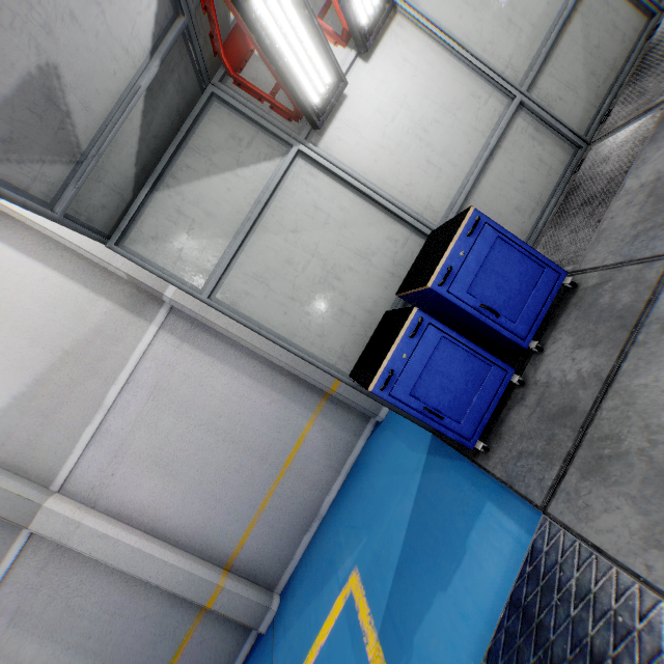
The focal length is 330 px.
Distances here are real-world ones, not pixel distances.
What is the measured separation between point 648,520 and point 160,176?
4569mm

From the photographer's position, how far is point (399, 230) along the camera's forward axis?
12.5 feet

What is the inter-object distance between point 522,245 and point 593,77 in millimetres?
3143

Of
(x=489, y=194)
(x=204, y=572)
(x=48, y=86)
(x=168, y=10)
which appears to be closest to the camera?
(x=48, y=86)

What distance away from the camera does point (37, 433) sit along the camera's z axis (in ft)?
16.9

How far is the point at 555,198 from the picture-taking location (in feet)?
13.2

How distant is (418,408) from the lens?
9.12 ft

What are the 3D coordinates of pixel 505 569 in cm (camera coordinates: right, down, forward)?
(127, 173, 242)

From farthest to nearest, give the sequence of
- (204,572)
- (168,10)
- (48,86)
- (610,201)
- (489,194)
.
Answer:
1. (204,572)
2. (489,194)
3. (610,201)
4. (168,10)
5. (48,86)

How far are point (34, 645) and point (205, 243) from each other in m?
6.93

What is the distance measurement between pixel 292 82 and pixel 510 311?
2911 millimetres

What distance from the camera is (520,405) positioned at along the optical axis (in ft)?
9.32

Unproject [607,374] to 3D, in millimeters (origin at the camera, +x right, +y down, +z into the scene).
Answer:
(1896, 289, 2285)

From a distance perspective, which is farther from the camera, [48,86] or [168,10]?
[168,10]

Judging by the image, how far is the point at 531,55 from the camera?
158 inches

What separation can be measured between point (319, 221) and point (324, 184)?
42 cm

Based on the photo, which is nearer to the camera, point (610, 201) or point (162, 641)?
point (610, 201)

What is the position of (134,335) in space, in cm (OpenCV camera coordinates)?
(-318, 6, 534)

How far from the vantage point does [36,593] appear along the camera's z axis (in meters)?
5.19

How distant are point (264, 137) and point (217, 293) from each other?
5.74ft

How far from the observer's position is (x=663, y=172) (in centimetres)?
279

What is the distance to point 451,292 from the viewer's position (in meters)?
2.81
